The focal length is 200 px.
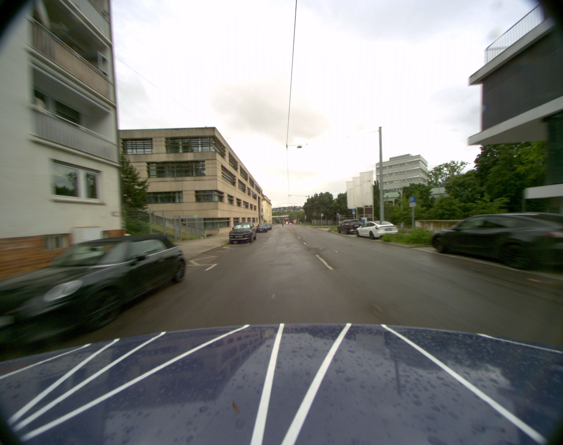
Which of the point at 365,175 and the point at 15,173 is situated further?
the point at 365,175

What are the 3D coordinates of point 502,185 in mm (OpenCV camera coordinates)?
(42306, -7498, 38129)

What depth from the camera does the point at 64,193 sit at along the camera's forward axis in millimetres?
9108

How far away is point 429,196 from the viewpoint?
160 ft

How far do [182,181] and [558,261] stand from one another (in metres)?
34.1

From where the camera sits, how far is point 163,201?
30802mm

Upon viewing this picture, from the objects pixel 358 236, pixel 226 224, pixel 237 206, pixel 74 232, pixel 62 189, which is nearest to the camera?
pixel 74 232

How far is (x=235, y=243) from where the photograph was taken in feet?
60.2

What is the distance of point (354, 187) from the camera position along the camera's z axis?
29425 millimetres

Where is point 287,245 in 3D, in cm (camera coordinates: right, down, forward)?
(38, 149, 1431)

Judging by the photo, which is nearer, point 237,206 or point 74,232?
point 74,232

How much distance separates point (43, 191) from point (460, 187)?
200 ft

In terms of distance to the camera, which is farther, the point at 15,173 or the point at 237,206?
the point at 237,206

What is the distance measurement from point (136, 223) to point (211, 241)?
19.6 ft

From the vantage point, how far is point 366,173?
2621 cm

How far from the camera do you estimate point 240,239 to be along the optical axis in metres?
16.6

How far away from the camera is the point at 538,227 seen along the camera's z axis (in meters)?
5.36

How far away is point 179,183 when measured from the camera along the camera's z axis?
2983 cm

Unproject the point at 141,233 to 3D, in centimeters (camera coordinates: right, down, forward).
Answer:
(-1093, 64, 1534)

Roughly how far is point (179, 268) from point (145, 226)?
512 inches

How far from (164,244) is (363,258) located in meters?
7.59

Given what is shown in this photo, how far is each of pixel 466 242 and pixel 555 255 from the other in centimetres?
231

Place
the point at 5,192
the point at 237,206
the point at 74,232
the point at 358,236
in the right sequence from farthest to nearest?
the point at 237,206, the point at 358,236, the point at 74,232, the point at 5,192
